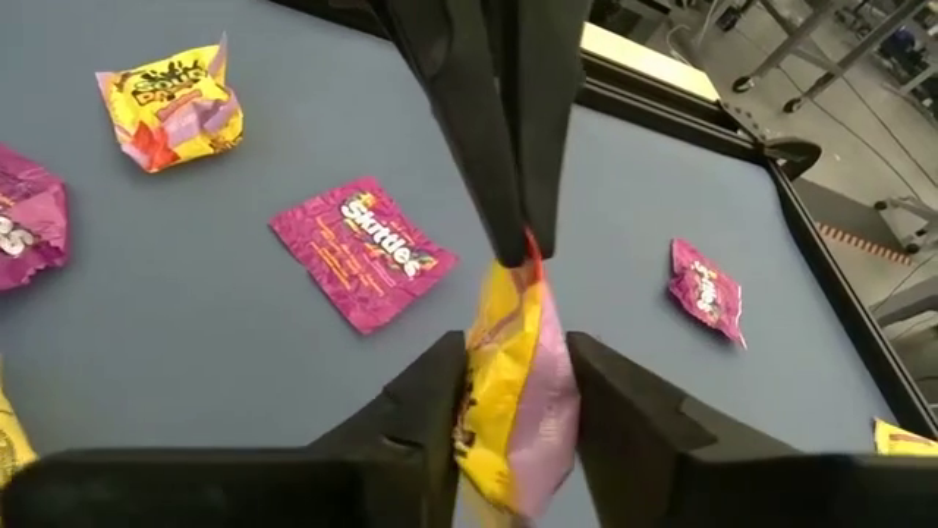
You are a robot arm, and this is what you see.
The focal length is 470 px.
Operator: Which direction, left or right as seen in the image, should the magenta packet at (375, 264) be nudged to get it farther from the yellow candy packet at (178, 116)?
Robot: right
Operator: Starting from the middle of the photo, should the arm slide right or left to touch the yellow candy packet at (178, 116)?
Robot: left
